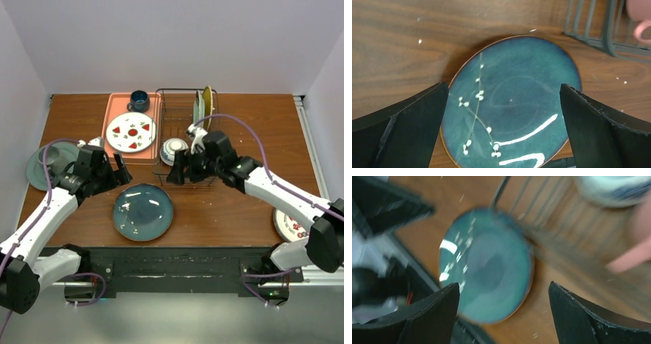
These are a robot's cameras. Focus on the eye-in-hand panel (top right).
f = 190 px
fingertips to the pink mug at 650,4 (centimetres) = 26.9
